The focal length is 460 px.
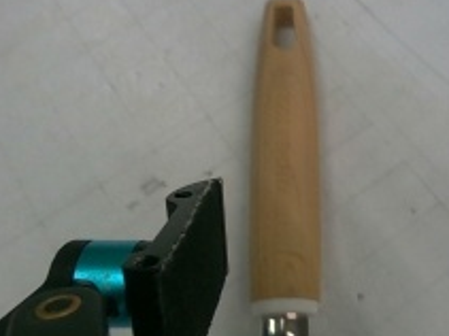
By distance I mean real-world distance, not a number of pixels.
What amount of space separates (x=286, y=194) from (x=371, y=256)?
3.6cm

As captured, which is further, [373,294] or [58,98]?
[58,98]

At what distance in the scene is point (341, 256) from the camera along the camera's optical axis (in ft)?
0.490

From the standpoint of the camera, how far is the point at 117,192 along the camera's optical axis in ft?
0.578

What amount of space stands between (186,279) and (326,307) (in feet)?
0.266

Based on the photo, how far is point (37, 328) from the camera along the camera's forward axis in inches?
2.53

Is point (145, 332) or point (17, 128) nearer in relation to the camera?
point (145, 332)

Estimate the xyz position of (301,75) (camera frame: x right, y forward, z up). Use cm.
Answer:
(2.8, 16.4, 3.3)

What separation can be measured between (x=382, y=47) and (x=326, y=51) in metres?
0.022

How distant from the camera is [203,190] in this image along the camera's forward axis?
0.096 metres

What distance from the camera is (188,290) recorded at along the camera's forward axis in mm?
78

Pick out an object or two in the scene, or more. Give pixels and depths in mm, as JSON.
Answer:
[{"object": "wooden handle", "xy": [282, 151], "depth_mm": 149}]

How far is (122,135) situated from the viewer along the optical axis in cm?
18.6

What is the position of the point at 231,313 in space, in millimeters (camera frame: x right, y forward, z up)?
(2, 150, -47)

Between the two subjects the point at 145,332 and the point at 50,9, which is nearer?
the point at 145,332

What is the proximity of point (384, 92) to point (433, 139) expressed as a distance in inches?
1.03

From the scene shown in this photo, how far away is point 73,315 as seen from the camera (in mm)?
67

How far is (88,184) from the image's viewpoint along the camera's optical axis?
18.0 centimetres
